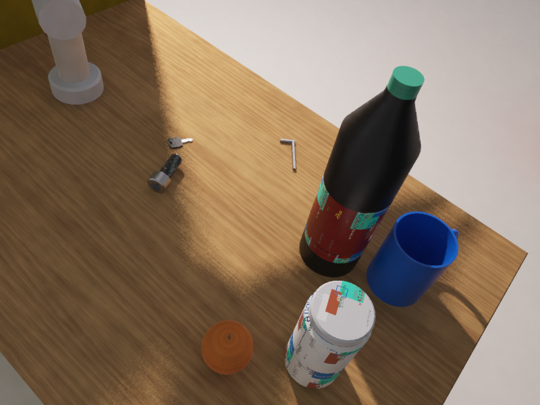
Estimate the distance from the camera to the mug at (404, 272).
Approx. 559mm.

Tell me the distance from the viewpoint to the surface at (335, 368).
Approx. 478mm.

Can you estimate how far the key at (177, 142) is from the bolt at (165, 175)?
Approx. 99mm.

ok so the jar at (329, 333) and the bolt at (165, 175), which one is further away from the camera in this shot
The bolt.

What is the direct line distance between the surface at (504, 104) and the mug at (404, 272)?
Approx. 1849mm.

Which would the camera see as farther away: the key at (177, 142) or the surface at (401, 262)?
The key at (177, 142).

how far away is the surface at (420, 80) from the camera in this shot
Approx. 416mm.

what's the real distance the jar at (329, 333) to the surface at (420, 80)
Approx. 250mm.

